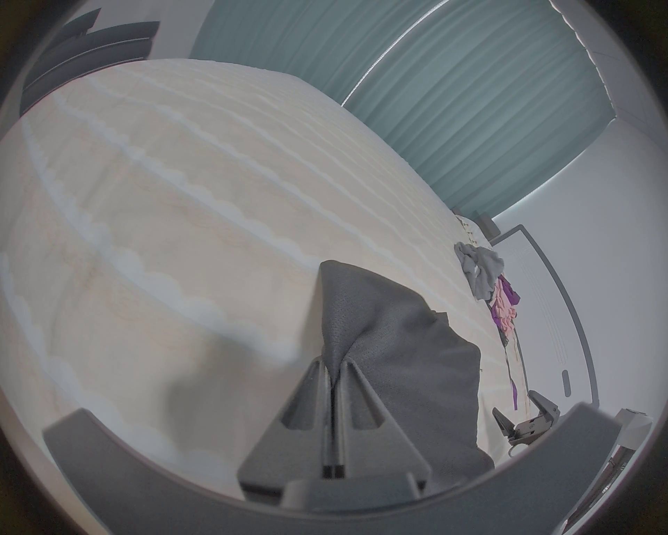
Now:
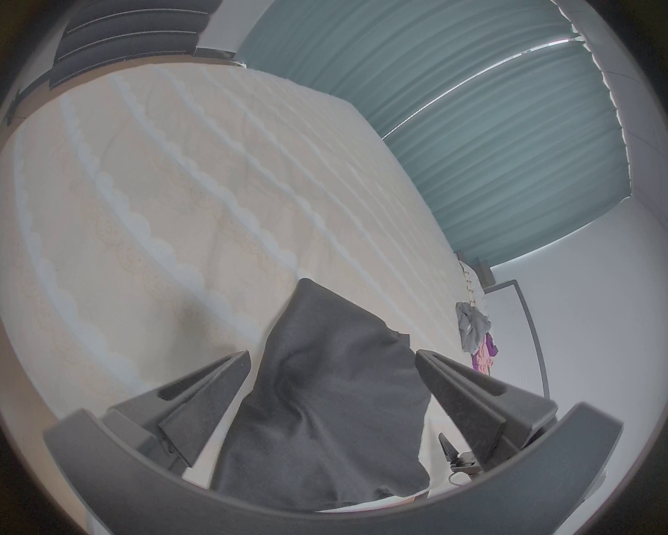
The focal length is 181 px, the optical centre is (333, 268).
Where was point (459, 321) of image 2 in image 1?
[462, 263]
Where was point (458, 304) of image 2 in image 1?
[457, 245]
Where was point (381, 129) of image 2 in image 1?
[339, 95]
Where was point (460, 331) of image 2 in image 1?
[466, 273]
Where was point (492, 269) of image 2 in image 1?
[493, 219]
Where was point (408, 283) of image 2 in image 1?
[352, 190]
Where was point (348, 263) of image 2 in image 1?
[212, 144]
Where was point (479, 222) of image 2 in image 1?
[468, 170]
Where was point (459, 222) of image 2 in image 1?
[446, 174]
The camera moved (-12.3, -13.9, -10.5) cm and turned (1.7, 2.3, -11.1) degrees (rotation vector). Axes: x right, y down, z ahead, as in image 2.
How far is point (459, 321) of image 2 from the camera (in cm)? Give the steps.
Match in image 1: (462, 263)
Lens distortion: too large to triangulate
Depth by eye ~ 64.1 cm
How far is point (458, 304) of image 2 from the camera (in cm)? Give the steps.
Match in image 1: (457, 245)
Lens distortion: too large to triangulate
Depth by eye ~ 68.5 cm
